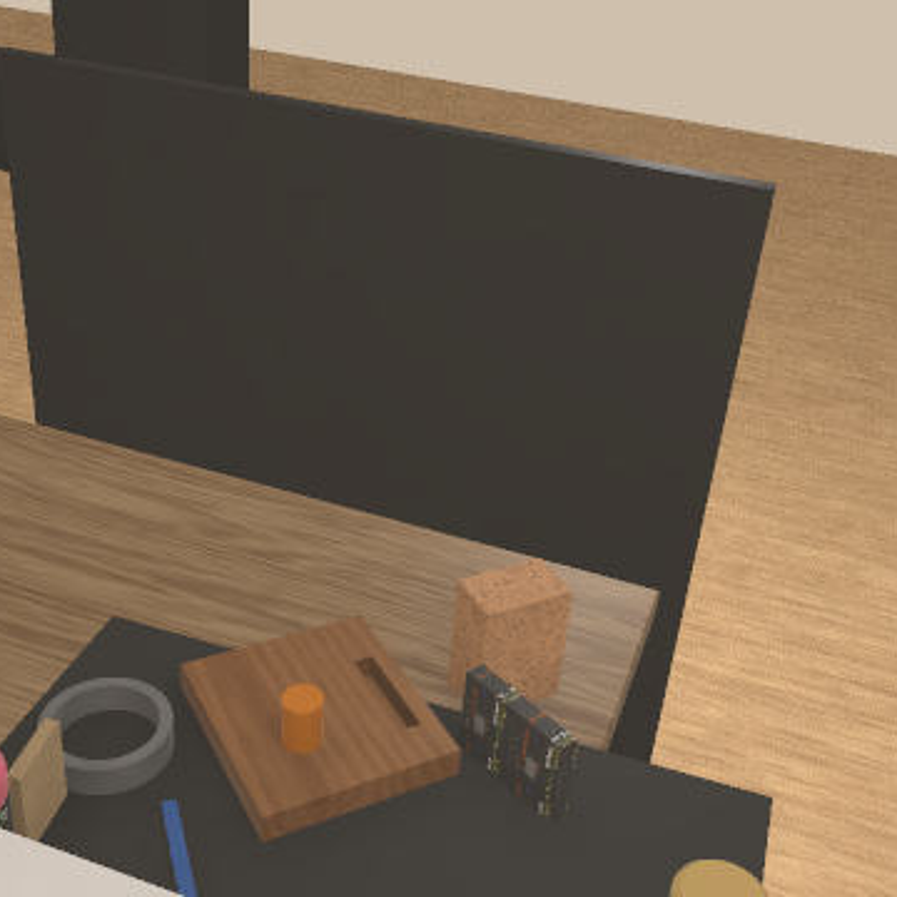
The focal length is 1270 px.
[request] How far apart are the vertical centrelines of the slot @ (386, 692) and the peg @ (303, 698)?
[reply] ~8 centimeters
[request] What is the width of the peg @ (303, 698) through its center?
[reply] ~3 centimeters
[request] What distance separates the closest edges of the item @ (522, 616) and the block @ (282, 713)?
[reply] ~4 centimeters
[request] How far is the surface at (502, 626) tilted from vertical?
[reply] ~1 degree
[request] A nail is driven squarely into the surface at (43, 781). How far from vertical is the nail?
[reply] ~90 degrees
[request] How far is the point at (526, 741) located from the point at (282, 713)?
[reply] ~17 centimeters
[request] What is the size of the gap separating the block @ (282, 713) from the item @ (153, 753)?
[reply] ~2 centimeters
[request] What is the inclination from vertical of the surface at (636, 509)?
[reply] ~0 degrees
